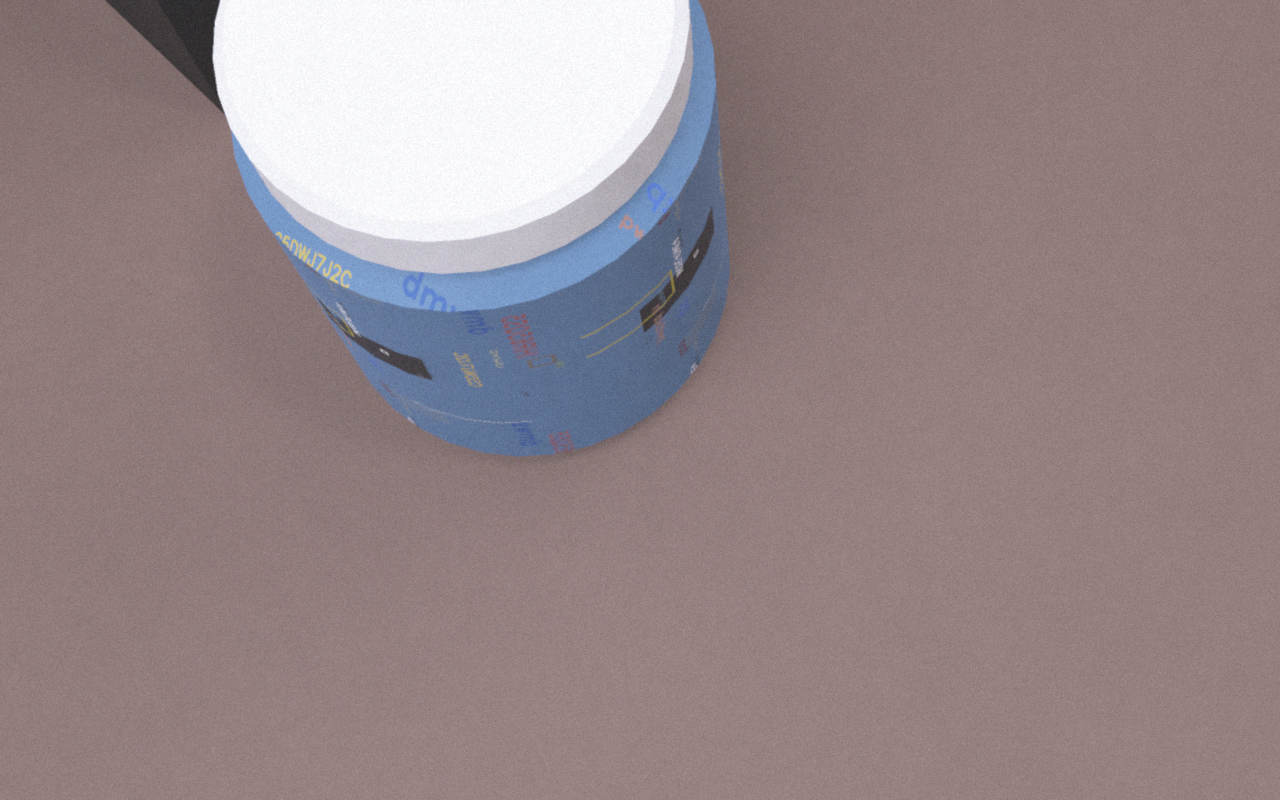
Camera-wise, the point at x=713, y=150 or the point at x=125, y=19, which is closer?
point at x=713, y=150
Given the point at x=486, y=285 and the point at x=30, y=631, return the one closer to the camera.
point at x=486, y=285
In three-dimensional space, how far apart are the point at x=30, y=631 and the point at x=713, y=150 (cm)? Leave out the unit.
15.9
